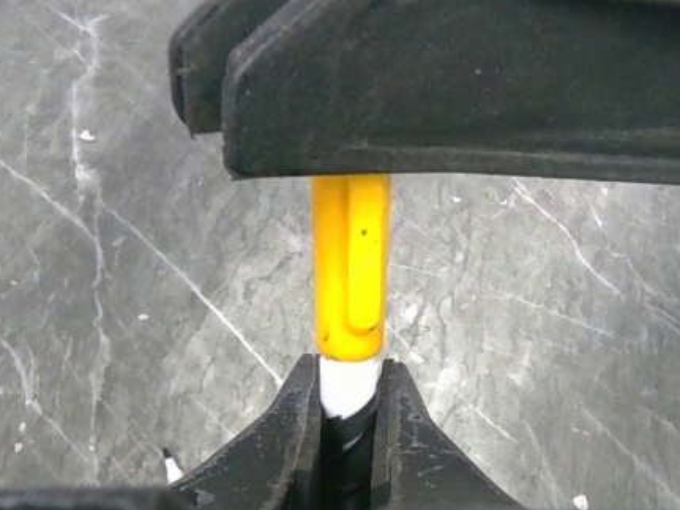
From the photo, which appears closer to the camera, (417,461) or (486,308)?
(417,461)

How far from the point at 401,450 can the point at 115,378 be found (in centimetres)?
32.0

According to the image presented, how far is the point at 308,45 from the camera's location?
7.3cm

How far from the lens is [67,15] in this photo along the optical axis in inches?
20.64

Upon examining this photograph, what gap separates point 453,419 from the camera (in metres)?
0.391

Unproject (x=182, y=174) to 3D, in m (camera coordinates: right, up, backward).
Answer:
(-0.102, 0.052, -0.460)

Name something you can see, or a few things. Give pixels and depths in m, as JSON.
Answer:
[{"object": "white pen barrel", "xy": [351, 386], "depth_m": 0.108}, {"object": "yellow cap", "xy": [351, 266], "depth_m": 0.096}]

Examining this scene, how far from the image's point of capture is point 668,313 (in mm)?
453

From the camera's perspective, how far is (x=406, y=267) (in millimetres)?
444

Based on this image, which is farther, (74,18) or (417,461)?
(74,18)

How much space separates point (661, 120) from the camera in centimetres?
9.1

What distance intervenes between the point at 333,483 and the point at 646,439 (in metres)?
0.369

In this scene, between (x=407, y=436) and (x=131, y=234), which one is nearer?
(x=407, y=436)

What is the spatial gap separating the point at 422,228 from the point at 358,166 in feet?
1.270

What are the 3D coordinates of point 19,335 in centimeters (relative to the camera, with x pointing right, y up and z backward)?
(-17.5, -4.5, -38.6)

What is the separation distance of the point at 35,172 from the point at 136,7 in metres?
0.170

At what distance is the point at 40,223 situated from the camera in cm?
42.6

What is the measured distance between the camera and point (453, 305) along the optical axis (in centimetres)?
43.3
